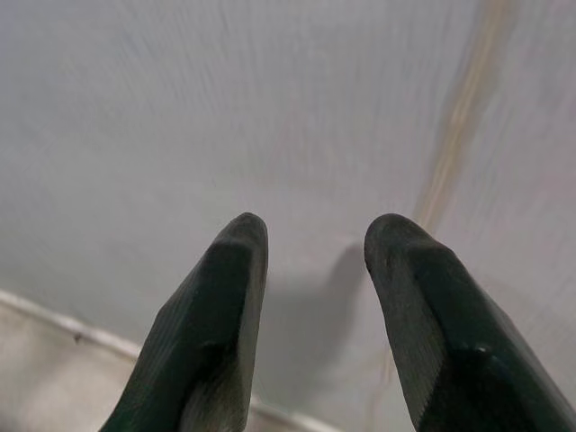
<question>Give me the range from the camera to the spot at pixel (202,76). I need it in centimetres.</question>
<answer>12.1 cm from the camera.</answer>
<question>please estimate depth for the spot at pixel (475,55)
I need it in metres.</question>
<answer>Depth: 0.088 m.</answer>
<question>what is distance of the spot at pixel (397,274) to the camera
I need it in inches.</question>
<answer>About 3.1 in.</answer>
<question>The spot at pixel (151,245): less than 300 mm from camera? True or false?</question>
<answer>true</answer>
